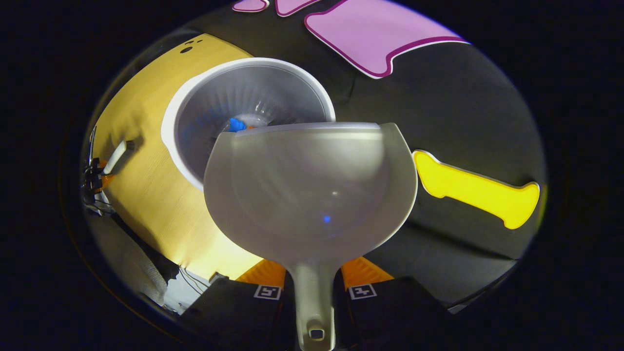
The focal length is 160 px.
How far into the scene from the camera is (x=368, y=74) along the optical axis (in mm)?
164

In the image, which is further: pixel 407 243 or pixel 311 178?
pixel 407 243

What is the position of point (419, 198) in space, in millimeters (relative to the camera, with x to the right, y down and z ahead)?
(295, 58, 355)

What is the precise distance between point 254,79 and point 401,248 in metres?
0.740

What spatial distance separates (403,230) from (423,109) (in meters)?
0.541

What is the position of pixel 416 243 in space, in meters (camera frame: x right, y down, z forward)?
(0.401, 0.280, 0.460)

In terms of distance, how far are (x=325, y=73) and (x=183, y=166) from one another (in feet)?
0.921

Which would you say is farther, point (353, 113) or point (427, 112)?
point (353, 113)

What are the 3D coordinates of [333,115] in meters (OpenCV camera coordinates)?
(0.036, -0.122, 0.242)

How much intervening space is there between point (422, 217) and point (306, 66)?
584 mm

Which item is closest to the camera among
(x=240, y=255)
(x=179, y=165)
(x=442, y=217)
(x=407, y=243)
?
(x=179, y=165)

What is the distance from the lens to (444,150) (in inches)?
6.93

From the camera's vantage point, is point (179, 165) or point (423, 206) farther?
point (423, 206)

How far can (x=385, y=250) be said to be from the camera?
1.798 feet

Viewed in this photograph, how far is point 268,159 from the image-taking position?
171 mm

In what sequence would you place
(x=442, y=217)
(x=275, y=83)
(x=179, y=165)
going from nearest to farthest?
1. (x=179, y=165)
2. (x=275, y=83)
3. (x=442, y=217)

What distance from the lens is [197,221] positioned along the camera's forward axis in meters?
0.346

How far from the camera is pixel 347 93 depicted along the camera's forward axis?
0.239 metres

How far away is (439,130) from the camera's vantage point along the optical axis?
15.8 cm

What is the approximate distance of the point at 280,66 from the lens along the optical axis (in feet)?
0.584

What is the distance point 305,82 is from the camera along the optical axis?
20.9 cm

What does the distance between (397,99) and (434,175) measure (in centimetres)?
17.8

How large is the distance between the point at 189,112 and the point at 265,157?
151mm
